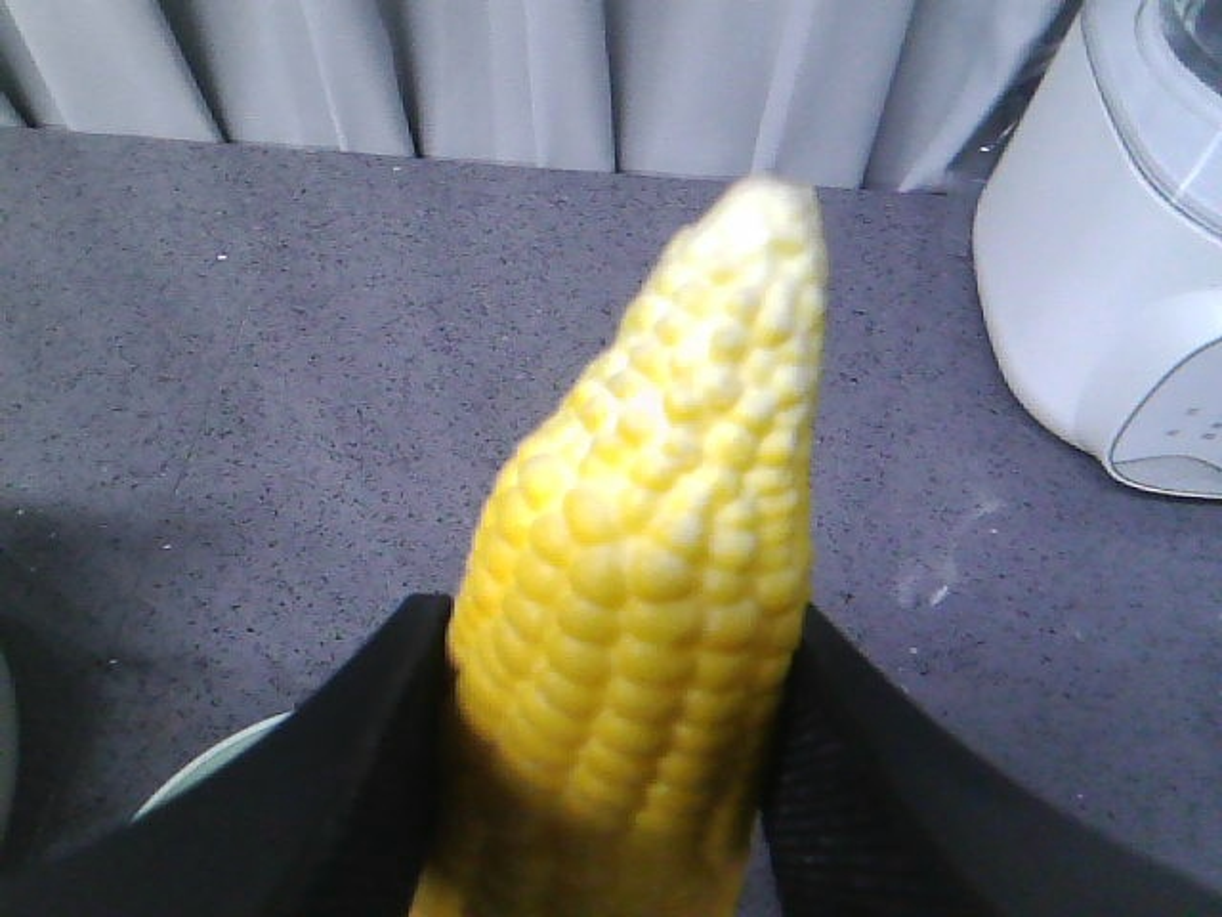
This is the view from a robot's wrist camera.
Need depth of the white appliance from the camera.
39.6 cm
